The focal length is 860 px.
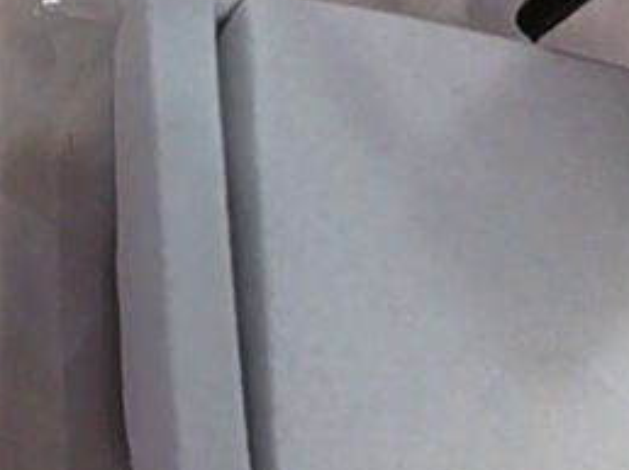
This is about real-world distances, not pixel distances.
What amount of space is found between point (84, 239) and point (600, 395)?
0.072 meters

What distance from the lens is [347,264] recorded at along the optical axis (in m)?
0.094

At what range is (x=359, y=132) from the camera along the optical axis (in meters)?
0.098

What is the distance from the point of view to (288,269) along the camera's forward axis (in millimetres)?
90

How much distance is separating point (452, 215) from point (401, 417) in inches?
0.98

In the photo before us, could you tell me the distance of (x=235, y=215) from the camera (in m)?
0.091

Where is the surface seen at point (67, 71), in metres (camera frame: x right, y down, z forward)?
(-0.034, -0.022, 0.113)

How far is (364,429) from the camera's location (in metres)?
0.091

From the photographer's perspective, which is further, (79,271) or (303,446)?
(79,271)

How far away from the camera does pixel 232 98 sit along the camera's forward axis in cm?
9.3

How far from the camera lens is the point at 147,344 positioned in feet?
0.285

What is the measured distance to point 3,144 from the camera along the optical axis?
10.7 cm

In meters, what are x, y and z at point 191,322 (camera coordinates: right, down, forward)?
(-0.012, 0.009, 0.085)

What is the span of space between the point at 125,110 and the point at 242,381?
0.105 feet

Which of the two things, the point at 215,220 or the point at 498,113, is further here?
the point at 498,113

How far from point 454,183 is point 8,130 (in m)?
0.058

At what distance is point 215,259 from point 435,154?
0.102ft

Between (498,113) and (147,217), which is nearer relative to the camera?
(147,217)

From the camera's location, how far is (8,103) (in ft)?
0.356

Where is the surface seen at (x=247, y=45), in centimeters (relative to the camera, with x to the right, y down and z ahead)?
(-0.7, -2.1, 9.3)

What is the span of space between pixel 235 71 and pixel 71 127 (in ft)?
0.099
